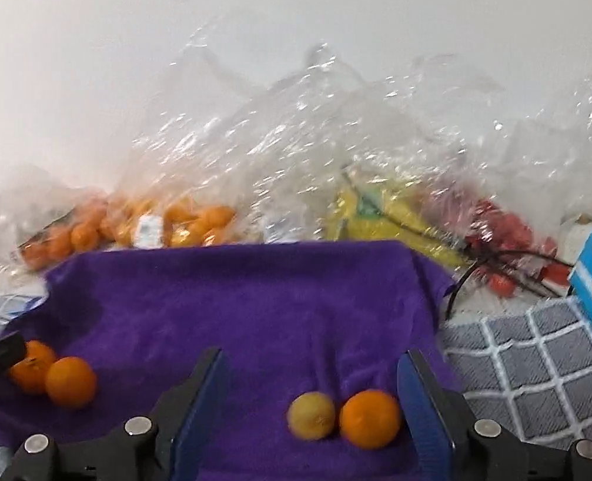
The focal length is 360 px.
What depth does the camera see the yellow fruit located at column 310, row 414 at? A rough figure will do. About 18 centimeters.
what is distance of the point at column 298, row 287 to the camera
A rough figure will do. About 31 centimeters.
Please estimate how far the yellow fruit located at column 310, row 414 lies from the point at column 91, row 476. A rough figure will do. About 14 centimeters.
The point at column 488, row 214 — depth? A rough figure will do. About 29 centimeters.
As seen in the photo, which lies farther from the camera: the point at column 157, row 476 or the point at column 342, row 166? The point at column 342, row 166.
